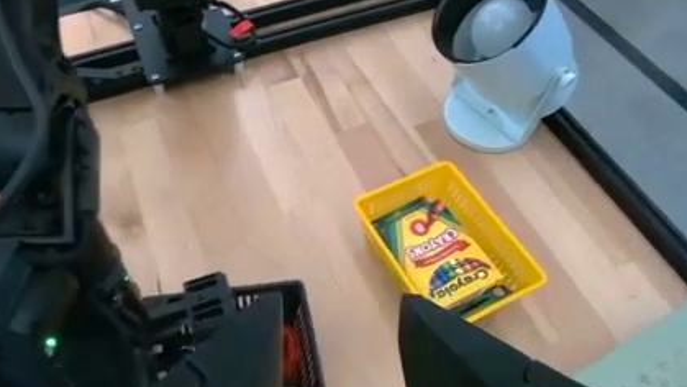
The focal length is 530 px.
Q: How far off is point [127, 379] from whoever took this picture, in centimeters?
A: about 28.7cm
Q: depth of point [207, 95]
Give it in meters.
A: about 0.671m
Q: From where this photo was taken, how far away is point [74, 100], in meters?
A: about 0.279m
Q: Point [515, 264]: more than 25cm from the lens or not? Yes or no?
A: yes
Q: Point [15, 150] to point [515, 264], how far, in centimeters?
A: about 41.0cm
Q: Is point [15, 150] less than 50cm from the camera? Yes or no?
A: yes
